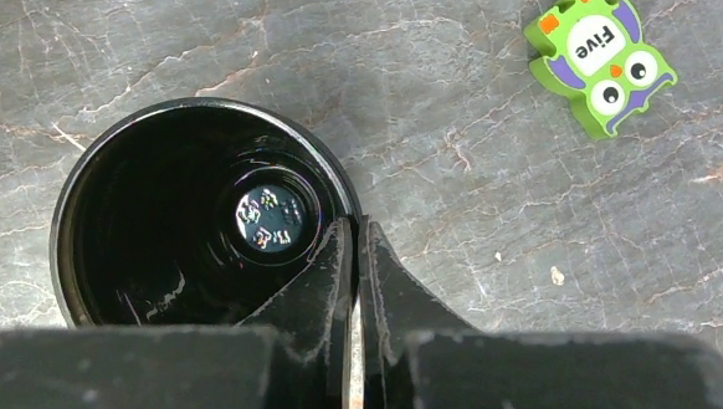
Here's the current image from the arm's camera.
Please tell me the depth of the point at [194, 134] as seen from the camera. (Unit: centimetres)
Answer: 18.1 cm.
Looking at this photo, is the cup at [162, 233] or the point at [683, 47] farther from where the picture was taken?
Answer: The point at [683, 47].
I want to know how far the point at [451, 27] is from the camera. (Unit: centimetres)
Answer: 27.0 cm.
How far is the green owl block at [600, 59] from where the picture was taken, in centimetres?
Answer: 26.0 cm.
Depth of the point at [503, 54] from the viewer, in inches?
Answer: 10.8 in.
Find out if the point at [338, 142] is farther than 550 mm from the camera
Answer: No.
